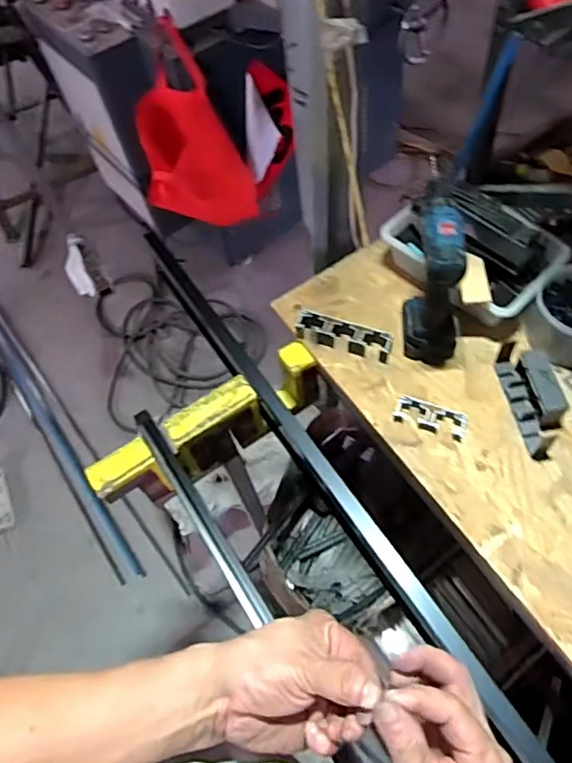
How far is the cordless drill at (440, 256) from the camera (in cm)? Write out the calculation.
Opposite edges: (450, 175), (425, 364)
True size ≈ 25.4 cm
Apparent size = sqrt((450 - 425)^2 + (364 - 175)^2) = 191 px
Focal length ≈ 570 px
Depth = focal length * true size / apparent size = 570 * 25.4 / 191 = 75.8 cm
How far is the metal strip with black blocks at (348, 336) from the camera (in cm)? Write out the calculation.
Opposite edges: (295, 323), (392, 351)
True size ≈ 14.3 cm
Apparent size = sqrt((392 - 295)^2 + (351 - 323)^2) = 101 px
Depth = focal length * true size / apparent size = 570 * 14.3 / 101 = 80.7 cm
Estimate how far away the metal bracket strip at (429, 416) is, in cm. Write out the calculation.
Opposite edges: (394, 407), (466, 429)
True size ≈ 9.9 cm
Apparent size = sqrt((466 - 394)^2 + (429 - 407)^2) = 75 px
Depth = focal length * true size / apparent size = 570 * 9.9 / 75 = 75.2 cm
